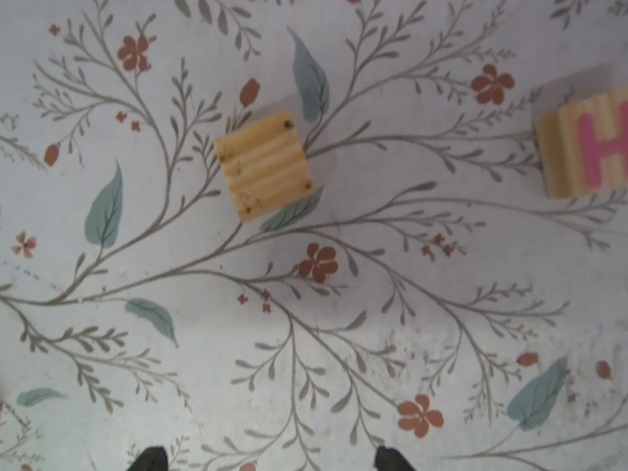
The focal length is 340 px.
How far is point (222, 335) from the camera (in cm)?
14.7
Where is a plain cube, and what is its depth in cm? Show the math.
Pixel: (266, 166)
Edges: (226, 181), (303, 152)
Size in pixels = √((303 - 226)² + (181 - 152)²) = 82 px
Physical size ≈ 2.9 cm
Depth = focal length × physical size / size in pixels = 340 × 2.9 / 82 = 12.0 cm
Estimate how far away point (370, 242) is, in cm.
13.9
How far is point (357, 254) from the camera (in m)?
0.14
